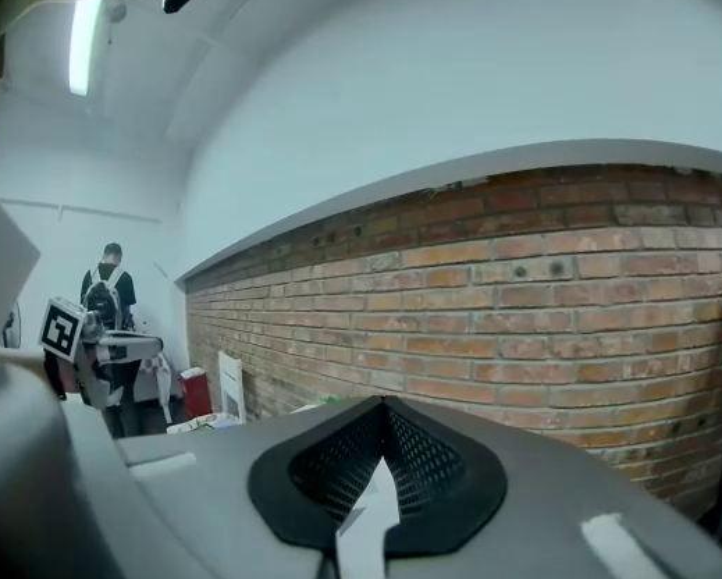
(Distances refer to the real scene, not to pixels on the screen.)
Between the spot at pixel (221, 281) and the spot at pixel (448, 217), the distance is 1.484 metres.
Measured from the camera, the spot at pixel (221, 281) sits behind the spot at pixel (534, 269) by 0.990 metres.
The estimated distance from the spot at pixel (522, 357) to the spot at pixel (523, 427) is 0.181 metres.
